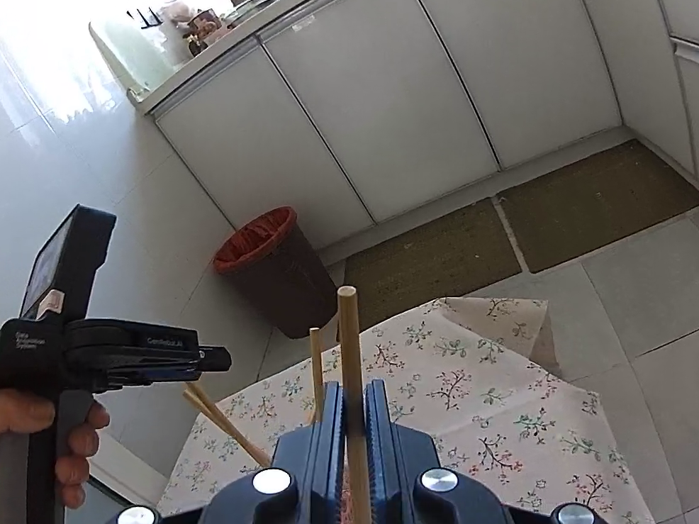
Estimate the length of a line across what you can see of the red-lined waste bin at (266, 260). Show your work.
True size ≈ 22.1 cm
Opposite edges: (244, 296), (318, 257)
Apparent size = √((318 − 244)² + (296 − 257)²) = 84 px
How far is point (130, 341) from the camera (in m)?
0.209
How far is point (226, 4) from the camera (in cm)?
136.1
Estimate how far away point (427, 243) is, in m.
1.235
